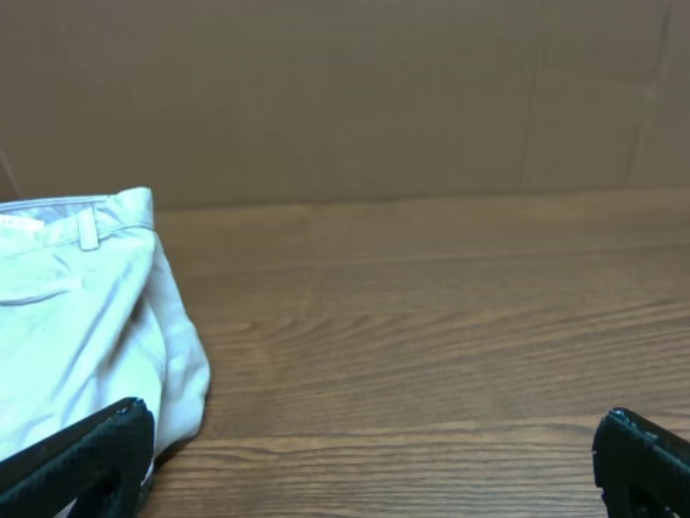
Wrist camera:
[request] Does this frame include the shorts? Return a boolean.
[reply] true
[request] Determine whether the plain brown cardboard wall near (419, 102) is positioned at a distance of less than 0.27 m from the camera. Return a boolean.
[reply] false
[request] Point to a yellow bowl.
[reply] not in the image
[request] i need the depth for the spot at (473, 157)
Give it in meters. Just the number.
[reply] 0.589
